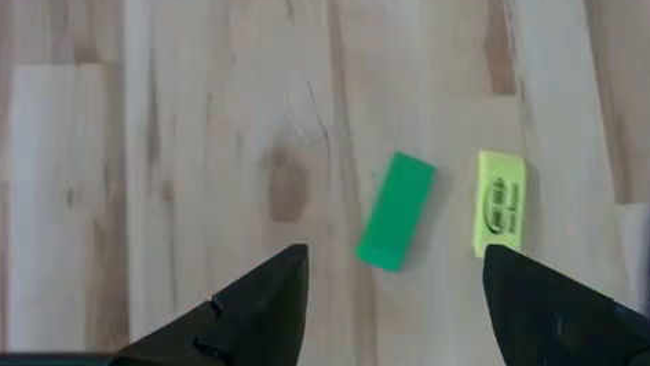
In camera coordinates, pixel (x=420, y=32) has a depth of 21.1 centimetres.
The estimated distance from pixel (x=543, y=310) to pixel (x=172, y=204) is 15.5 centimetres.
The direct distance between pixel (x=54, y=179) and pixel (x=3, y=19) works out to 7.3 centimetres.
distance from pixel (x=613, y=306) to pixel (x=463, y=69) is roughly 16.0 centimetres
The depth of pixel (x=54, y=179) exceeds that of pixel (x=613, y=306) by 12.2 centimetres.
